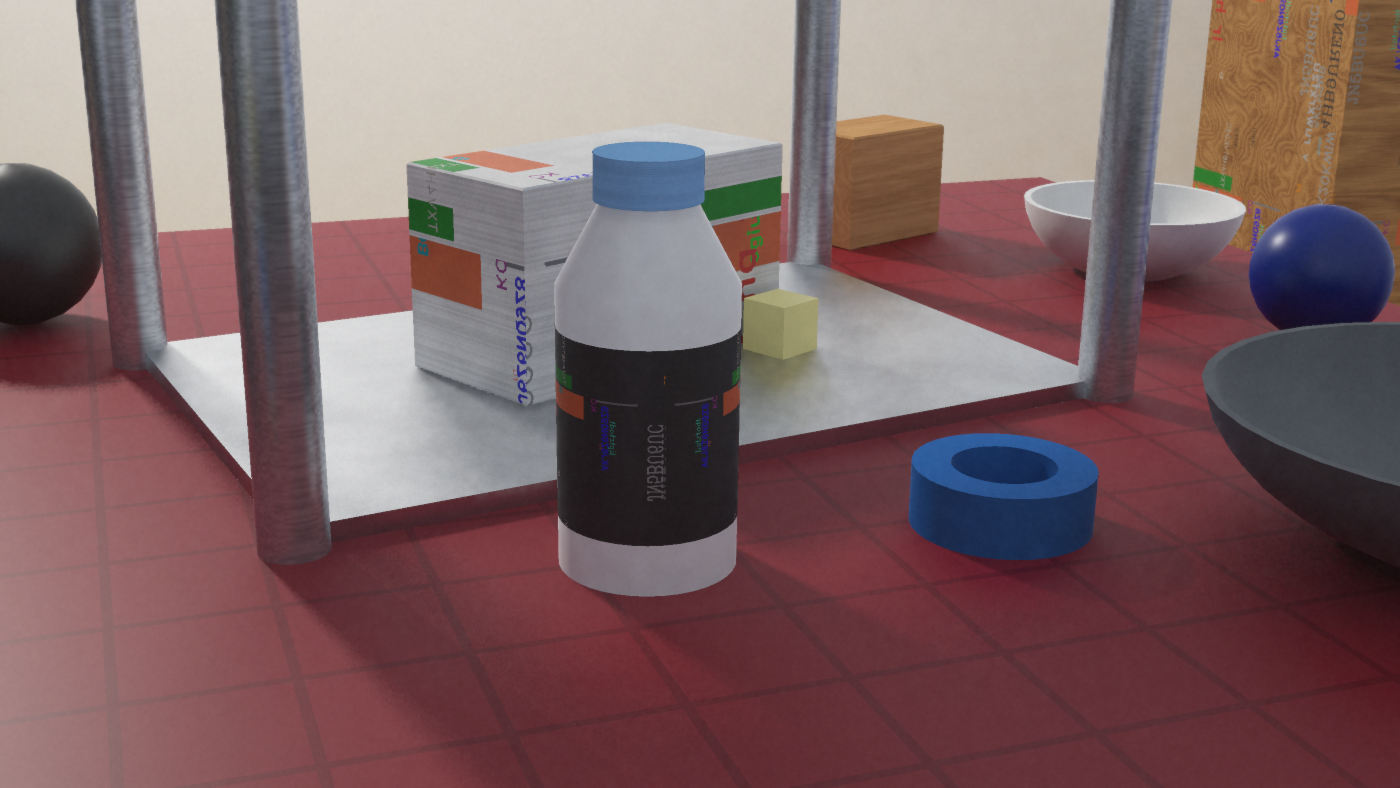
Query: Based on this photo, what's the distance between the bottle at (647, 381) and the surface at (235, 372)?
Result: 24.2 cm
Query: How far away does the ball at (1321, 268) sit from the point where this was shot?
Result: 67.0 cm
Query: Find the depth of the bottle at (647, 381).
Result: 44.1 cm
